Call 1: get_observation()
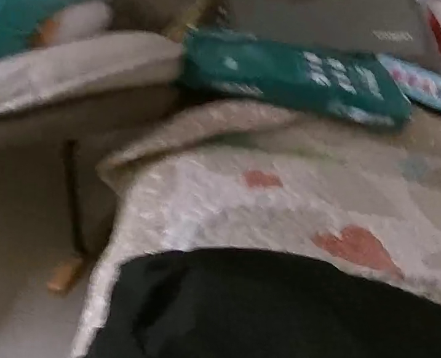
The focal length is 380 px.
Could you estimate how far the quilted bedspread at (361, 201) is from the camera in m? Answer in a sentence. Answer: In this image, the depth of the quilted bedspread at (361, 201) is roughly 0.431 meters.
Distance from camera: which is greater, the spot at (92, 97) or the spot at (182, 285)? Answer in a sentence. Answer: Given the spot at (92, 97) and the spot at (182, 285), the farther one from the lens is the spot at (92, 97).
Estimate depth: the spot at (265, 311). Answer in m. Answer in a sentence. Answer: The spot at (265, 311) is at a depth of 0.261 meters.
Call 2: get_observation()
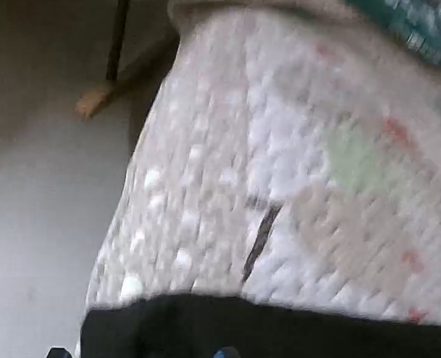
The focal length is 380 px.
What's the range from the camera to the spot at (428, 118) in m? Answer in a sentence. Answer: The camera sees the spot at (428, 118) at a depth of 0.493 meters.
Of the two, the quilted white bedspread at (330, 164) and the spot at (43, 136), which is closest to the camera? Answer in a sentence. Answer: Comparing the quilted white bedspread at (330, 164) with the spot at (43, 136), the nearer to the camera is the quilted white bedspread at (330, 164).
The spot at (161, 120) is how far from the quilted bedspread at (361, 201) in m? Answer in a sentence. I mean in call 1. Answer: The segment joining the quilted bedspread at (361, 201) and the spot at (161, 120) has a length of 0.273 meters.
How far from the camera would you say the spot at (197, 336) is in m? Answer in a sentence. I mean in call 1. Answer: The distance from the camera to the spot at (197, 336) comes out to 0.236 meters.
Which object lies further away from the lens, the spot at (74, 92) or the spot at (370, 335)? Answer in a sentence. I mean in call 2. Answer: As for the spot at (74, 92) and the spot at (370, 335), the farther away is the spot at (74, 92).
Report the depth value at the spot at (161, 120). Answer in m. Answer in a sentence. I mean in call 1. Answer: Looking through the camera, the spot at (161, 120) is about 0.499 meters away.
